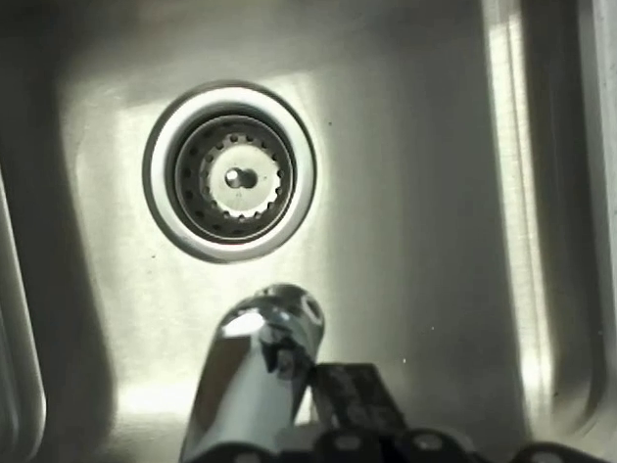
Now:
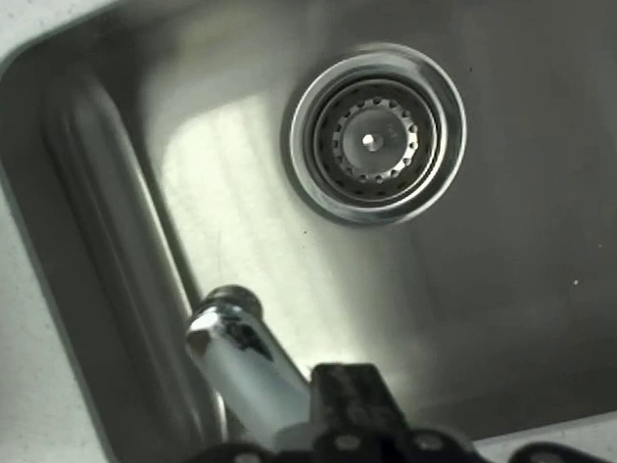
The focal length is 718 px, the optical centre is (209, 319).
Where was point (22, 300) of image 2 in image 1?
out of view
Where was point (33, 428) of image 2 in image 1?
out of view
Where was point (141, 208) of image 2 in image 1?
out of view
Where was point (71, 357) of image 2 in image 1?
out of view
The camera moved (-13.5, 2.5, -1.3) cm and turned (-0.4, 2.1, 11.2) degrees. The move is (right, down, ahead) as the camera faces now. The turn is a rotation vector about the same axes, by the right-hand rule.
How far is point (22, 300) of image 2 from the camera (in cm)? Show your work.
Same point in image 1: out of view, so can't triangulate
Estimated depth ≈ 40.6 cm
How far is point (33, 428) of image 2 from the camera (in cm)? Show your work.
Same point in image 1: out of view, so can't triangulate
Estimated depth ≈ 42.5 cm
